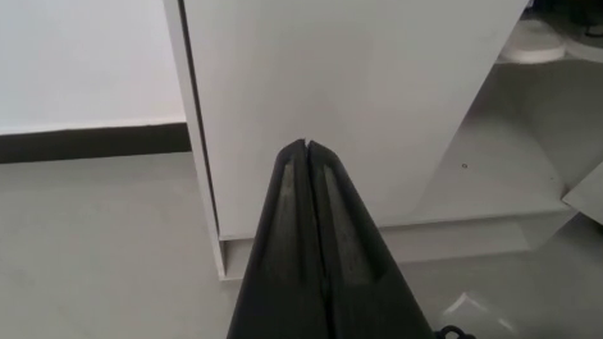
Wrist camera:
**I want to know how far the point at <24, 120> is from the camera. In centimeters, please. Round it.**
56

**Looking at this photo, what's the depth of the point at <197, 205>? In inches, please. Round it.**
24

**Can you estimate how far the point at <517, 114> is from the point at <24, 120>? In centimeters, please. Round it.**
68

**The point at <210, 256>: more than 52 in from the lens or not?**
no

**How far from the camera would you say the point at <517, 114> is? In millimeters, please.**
580

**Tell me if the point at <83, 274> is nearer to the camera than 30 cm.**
no

